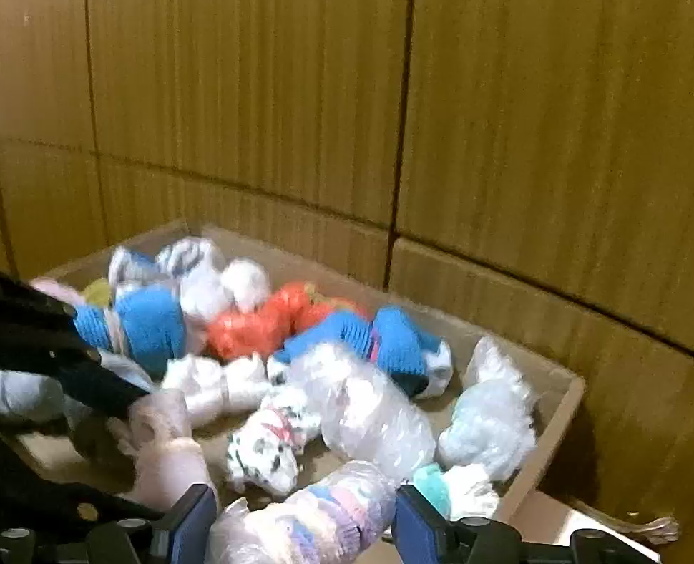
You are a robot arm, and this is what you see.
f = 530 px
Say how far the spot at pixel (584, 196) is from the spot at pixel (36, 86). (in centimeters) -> Approximately 55.5cm.
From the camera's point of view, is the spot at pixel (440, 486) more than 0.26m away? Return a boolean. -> false
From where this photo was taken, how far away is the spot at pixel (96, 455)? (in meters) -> Close to 0.229m.
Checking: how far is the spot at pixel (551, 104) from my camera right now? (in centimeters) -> The spot at pixel (551, 104) sits about 21.9cm away.
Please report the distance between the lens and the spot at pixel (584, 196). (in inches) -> 8.9in, roughly.
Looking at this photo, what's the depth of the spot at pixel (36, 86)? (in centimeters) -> Roughly 50.2cm from the viewpoint.
